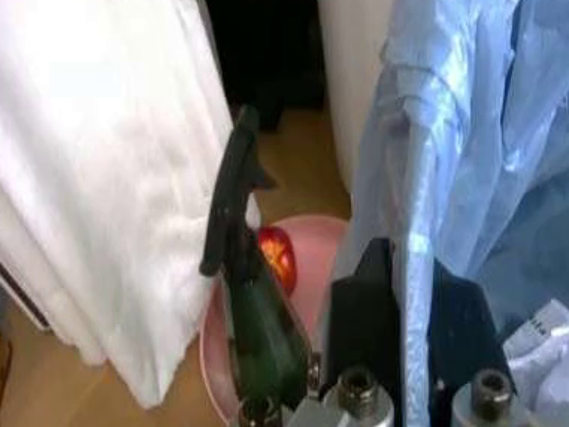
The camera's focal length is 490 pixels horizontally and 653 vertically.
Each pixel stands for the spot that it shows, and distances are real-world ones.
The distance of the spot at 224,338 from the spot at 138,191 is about 16.1 cm.
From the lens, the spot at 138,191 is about 47.7 cm away.
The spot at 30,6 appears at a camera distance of 37.1 cm.
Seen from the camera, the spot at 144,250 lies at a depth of 49.6 cm.
